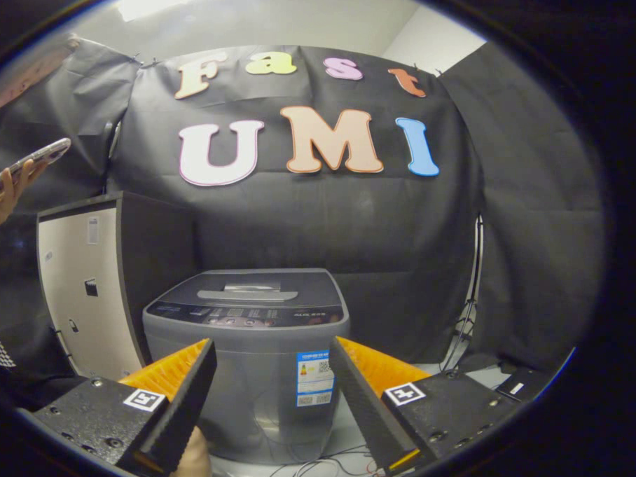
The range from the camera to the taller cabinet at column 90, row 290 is 10.2 inches.
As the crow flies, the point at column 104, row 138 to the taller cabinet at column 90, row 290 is 29.5 inches.
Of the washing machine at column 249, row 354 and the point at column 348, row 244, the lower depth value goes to the washing machine at column 249, row 354.
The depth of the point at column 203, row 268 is 25.7 inches.
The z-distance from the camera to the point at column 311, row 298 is 17.4 inches.
